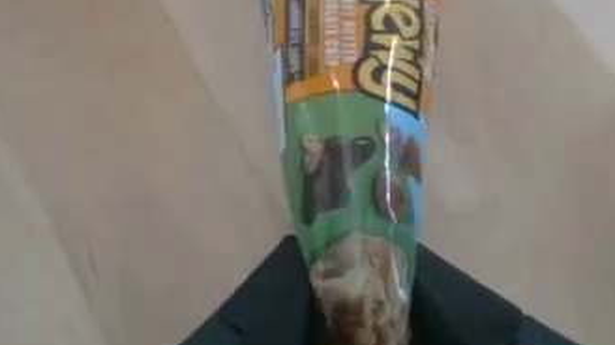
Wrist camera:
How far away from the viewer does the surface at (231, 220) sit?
0.139 m
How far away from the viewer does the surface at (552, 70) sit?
0.158 m
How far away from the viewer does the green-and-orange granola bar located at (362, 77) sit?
0.090 m
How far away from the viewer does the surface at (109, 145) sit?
0.143 m
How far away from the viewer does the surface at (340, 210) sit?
0.084 m
